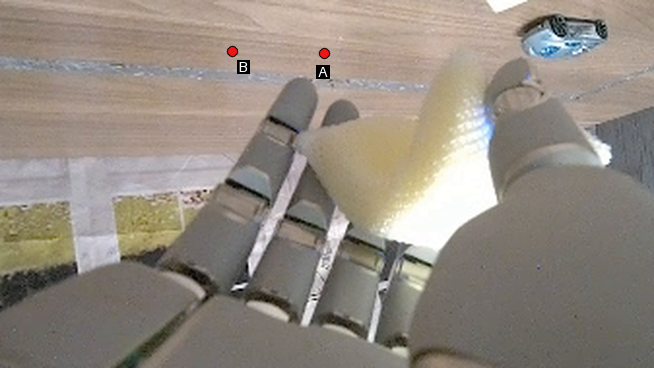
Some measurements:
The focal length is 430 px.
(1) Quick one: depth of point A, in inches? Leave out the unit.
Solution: 12.8
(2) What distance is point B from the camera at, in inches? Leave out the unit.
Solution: 12.1
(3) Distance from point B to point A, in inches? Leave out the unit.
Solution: 2.6
